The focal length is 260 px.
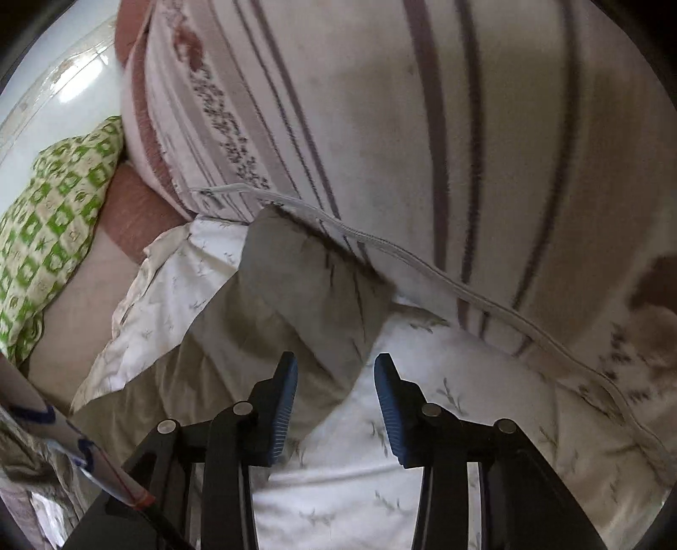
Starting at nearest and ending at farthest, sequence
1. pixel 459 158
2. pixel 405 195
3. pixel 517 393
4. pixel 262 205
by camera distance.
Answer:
pixel 459 158
pixel 405 195
pixel 517 393
pixel 262 205

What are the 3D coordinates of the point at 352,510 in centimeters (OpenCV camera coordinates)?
(1.2, 14.1, 12.4)

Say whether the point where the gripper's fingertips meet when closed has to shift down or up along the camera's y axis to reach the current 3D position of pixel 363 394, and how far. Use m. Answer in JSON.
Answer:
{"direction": "down", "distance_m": 0.031}

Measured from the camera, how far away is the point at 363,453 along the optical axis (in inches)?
5.59

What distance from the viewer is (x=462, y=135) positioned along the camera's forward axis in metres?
0.055

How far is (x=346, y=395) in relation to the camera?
6.39 inches

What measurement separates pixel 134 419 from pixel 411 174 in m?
0.276

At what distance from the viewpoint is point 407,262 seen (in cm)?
12.2

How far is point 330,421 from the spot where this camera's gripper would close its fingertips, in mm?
58

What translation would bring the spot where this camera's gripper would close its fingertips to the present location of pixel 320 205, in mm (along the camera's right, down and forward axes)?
(-9, -85, 12)

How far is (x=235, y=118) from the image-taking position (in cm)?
12.7

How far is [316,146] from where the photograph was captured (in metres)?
0.101

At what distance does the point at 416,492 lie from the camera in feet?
0.385

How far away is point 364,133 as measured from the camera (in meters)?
0.079

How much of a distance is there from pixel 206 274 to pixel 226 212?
76mm

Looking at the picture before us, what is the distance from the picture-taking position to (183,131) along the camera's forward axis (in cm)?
19.0

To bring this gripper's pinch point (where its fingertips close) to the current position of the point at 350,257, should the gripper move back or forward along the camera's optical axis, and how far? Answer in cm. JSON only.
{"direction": "forward", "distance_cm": 3.3}

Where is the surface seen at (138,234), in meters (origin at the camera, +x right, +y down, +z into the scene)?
(-0.316, -0.093, 0.326)

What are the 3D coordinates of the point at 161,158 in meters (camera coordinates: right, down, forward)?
(-0.266, -0.206, 0.296)

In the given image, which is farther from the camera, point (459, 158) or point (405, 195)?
point (405, 195)

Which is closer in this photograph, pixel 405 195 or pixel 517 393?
pixel 405 195

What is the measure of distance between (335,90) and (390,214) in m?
0.055

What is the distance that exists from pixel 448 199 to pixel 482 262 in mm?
27

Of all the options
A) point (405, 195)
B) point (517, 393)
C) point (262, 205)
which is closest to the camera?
point (405, 195)

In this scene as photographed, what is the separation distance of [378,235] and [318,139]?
0.175 feet

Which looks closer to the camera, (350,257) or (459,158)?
(459,158)
